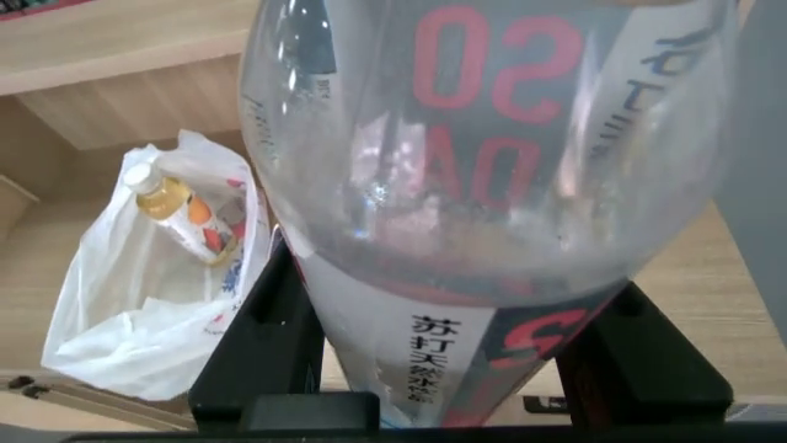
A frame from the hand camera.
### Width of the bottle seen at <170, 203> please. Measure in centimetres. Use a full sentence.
The real width of the bottle seen at <170, 203> is roughly 6 cm.

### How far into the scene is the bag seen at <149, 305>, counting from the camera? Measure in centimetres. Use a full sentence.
The camera sees the bag seen at <149, 305> at a depth of 48 cm.

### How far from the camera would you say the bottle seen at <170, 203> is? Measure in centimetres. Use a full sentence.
Measured from the camera, the bottle seen at <170, 203> is 52 cm away.

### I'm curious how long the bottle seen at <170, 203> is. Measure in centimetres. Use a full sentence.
The length of the bottle seen at <170, 203> is about 18 cm.

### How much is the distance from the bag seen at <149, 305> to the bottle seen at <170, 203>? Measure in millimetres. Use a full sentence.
The distance of the bag seen at <149, 305> from the bottle seen at <170, 203> is about 129 mm.

